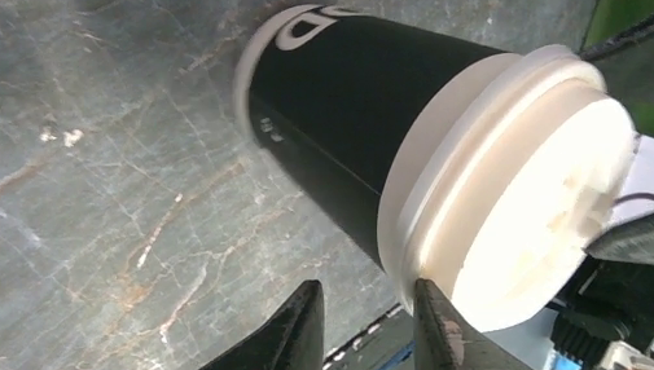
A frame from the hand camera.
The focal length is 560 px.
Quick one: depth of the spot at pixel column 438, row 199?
13.1 centimetres
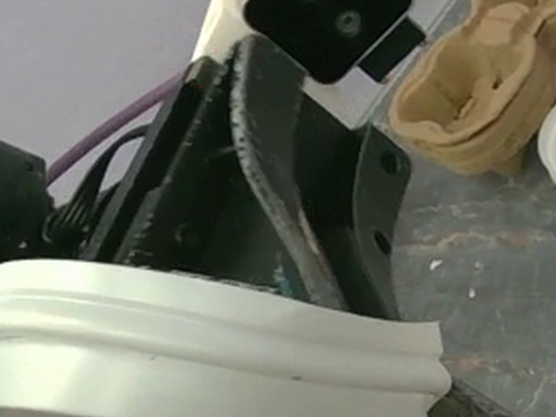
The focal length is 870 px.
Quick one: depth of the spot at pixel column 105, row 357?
11.6 centimetres
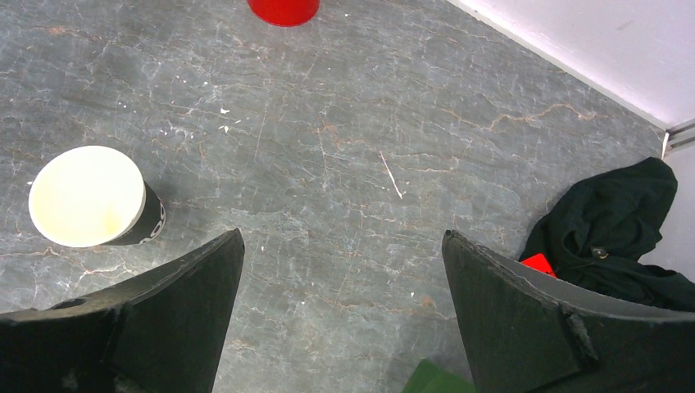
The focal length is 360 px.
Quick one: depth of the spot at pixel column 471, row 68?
53.5 centimetres
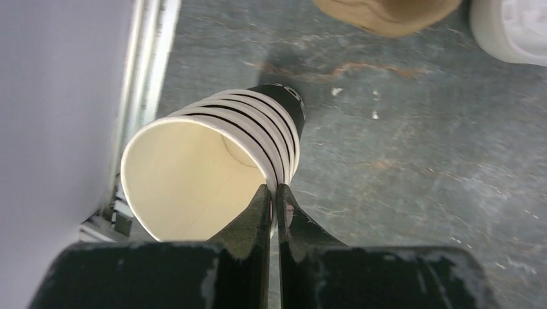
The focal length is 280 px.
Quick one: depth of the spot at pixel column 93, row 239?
48.3 centimetres
